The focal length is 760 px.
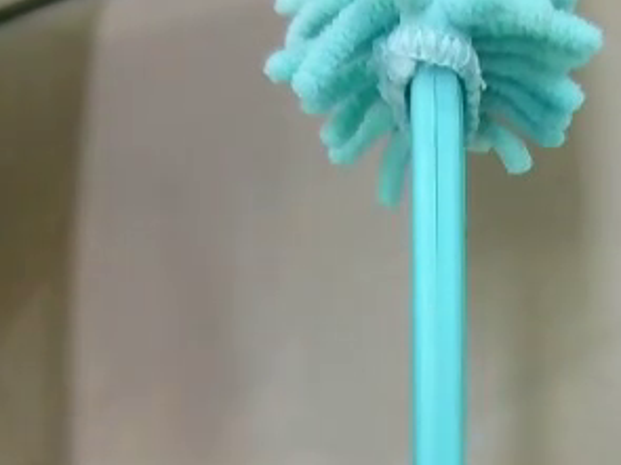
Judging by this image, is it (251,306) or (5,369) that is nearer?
(251,306)

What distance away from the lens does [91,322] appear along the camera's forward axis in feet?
1.44

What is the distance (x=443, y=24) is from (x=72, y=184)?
38.2cm

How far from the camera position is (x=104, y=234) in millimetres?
453

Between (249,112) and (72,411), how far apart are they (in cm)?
20.1

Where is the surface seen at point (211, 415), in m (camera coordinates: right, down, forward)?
(-0.054, 0.096, 0.398)

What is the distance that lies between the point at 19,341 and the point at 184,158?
0.15 m

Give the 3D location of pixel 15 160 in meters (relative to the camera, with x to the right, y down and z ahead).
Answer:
(-0.201, -0.052, 0.496)

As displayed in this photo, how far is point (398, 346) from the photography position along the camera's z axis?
378mm

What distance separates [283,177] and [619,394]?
213 millimetres

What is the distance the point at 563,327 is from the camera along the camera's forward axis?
1.167ft

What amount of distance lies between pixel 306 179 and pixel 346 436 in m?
0.14

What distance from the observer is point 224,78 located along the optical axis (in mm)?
460

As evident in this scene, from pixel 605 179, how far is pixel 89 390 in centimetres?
30.8

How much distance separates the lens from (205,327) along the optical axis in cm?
41.4

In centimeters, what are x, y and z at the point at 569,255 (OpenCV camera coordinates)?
(12.8, 1.0, 36.5)

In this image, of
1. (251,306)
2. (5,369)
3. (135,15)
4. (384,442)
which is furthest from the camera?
(135,15)

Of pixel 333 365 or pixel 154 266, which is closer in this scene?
pixel 333 365

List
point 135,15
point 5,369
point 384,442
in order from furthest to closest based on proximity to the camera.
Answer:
point 135,15, point 5,369, point 384,442

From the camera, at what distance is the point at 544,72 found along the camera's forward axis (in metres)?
0.15

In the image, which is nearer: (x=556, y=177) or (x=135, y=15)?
(x=556, y=177)

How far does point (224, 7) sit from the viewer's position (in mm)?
477

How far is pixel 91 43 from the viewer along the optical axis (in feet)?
1.66
